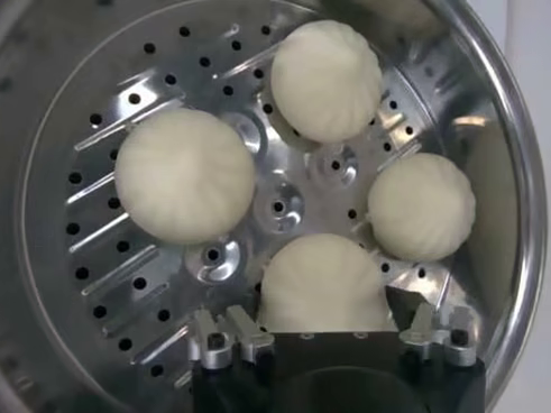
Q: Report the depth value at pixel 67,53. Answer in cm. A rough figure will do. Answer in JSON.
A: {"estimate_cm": 21}
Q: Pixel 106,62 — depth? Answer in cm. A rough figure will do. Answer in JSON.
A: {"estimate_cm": 22}
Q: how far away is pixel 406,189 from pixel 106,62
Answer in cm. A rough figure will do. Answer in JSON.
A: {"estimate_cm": 19}
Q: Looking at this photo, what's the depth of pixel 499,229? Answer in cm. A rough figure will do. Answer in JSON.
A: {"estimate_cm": 22}
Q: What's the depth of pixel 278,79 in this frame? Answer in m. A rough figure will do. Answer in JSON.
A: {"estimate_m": 0.23}
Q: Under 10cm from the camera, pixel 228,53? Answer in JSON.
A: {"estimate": false}
